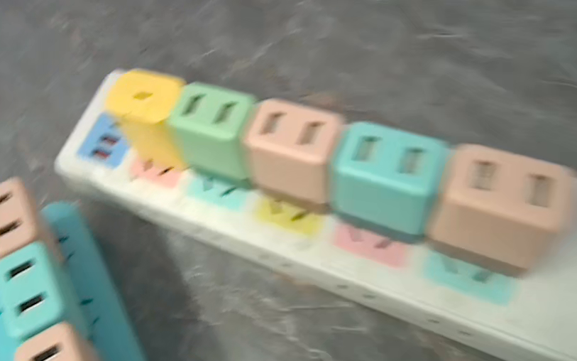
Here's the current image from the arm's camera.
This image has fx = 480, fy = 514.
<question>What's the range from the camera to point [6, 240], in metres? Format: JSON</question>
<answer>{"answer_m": 0.205}</answer>
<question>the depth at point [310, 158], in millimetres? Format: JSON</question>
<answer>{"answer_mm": 214}</answer>
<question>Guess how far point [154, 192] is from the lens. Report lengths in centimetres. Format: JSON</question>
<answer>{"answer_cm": 27.0}</answer>
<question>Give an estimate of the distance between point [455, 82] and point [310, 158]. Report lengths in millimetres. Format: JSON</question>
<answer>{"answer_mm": 138}</answer>
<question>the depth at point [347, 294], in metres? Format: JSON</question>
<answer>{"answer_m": 0.246}</answer>
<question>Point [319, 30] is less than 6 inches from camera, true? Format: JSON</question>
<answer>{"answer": false}</answer>
